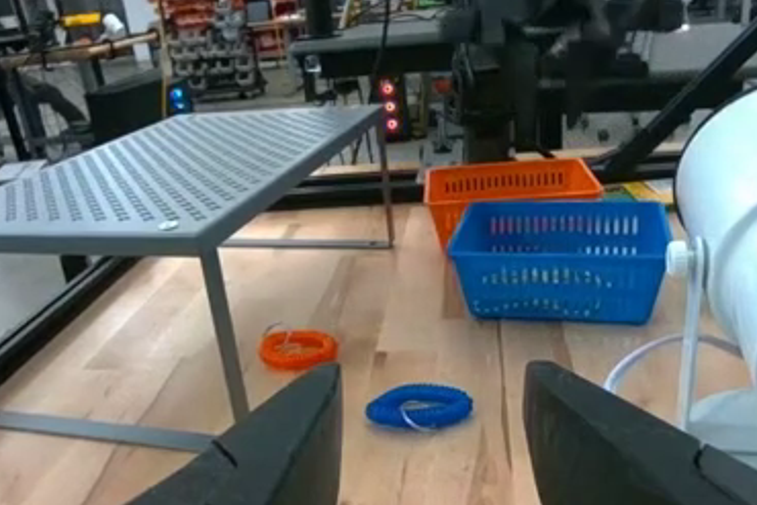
Checking: how far is the grey perforated stand at (x=154, y=195) from my camera right now?
Options: 121 mm | 720 mm | 219 mm | 397 mm
=> 397 mm
What's the left-right separation from the fingertips to the grey perforated stand at (x=154, y=195)?
Options: 144 mm to the left | 144 mm to the right
=> 144 mm to the left
